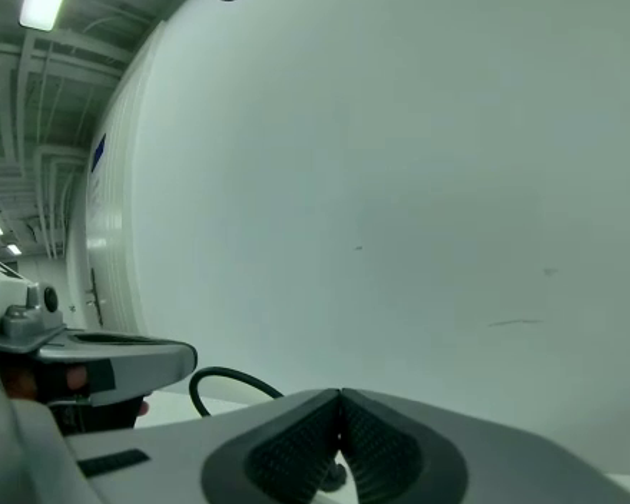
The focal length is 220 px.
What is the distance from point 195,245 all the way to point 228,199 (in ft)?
0.317

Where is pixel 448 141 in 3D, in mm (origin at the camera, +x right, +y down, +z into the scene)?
(109, -97, 155)

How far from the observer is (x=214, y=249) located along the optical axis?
0.292 metres

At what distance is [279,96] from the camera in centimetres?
22.9

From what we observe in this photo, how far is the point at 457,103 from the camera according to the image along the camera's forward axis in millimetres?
147

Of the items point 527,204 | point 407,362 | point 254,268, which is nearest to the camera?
point 527,204

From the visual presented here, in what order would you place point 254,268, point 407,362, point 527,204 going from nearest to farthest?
point 527,204
point 407,362
point 254,268

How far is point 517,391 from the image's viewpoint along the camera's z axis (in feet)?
0.438

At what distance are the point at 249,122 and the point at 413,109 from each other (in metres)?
0.187

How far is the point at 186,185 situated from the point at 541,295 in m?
0.461

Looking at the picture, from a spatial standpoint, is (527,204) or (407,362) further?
(407,362)

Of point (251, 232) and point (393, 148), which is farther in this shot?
point (251, 232)

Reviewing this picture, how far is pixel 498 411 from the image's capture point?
0.143 meters

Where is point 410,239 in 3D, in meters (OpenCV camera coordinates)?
(0.083, -0.012, 0.178)

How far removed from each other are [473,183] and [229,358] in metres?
0.372

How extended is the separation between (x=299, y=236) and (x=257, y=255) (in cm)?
6.4

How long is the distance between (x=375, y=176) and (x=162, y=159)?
379 mm

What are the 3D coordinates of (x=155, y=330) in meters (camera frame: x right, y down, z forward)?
(-0.350, 0.156, 0.400)

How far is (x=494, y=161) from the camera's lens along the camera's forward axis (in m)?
0.139

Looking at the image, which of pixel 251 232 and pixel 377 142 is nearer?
pixel 377 142

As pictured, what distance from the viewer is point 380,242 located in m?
0.191

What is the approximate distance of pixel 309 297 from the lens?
0.230 metres

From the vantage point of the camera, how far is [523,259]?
135 mm
